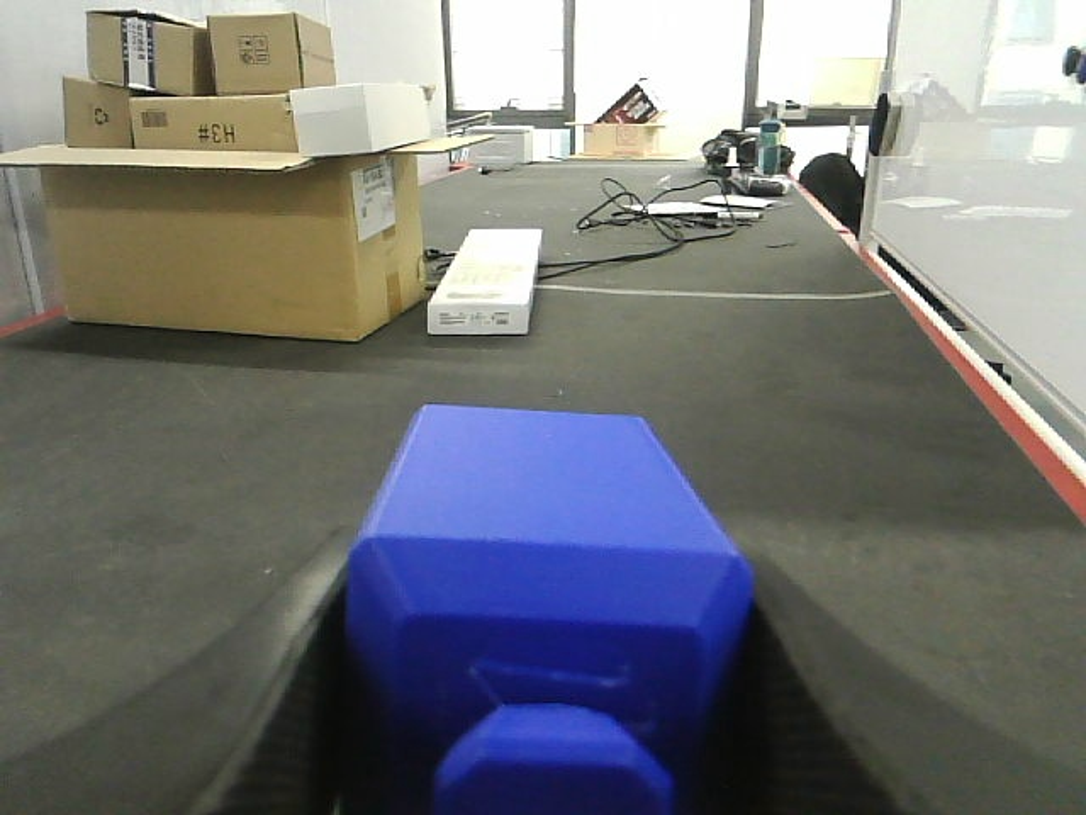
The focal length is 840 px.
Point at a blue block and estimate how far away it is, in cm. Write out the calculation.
Position in the image: (540, 559)
Endpoints: (347, 601), (750, 601)
Size in the image = 750 - 347 = 403 px
Real size ≈ 4.6 cm
Distance = focal length * real size / size in the image = 840 * 4.6 / 403 = 9.6 cm
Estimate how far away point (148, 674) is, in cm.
50.7
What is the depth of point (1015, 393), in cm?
94.1
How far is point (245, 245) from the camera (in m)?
1.105
